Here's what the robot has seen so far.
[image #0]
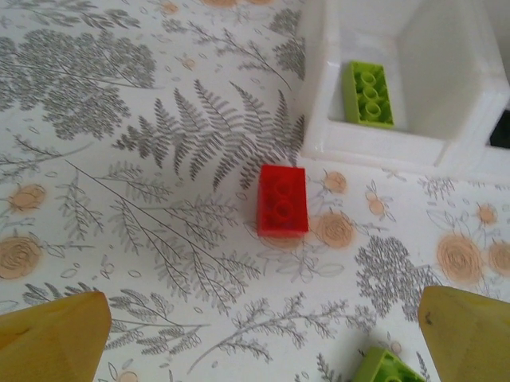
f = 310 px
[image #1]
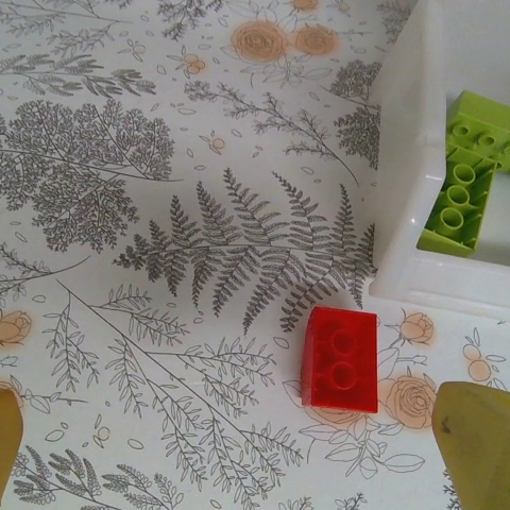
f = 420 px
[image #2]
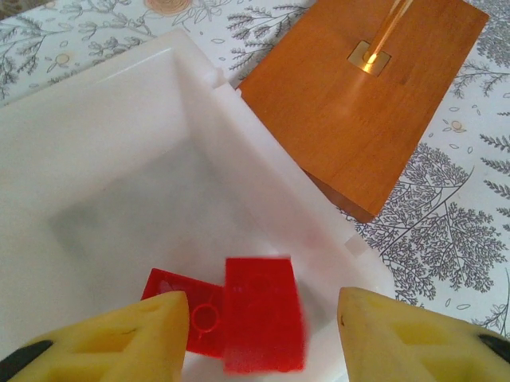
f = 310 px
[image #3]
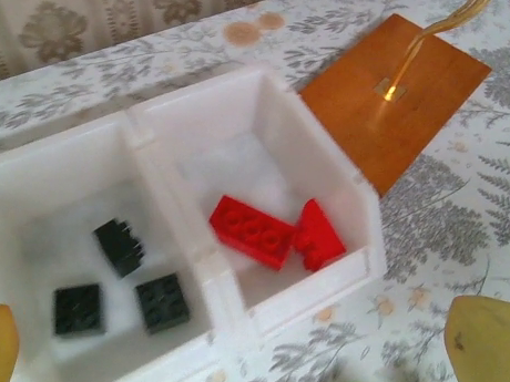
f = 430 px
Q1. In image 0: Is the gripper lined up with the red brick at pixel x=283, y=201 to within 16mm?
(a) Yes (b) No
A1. b

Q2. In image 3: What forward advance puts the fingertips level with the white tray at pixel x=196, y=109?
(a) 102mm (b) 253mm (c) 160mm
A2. b

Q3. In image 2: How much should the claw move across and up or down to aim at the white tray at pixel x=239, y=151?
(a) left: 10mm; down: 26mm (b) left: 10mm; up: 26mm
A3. b

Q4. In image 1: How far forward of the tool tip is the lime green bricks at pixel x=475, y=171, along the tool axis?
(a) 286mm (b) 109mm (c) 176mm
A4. c

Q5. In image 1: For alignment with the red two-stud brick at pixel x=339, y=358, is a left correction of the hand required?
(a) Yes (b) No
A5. b

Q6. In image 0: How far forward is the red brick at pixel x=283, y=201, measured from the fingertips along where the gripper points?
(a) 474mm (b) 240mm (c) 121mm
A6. c

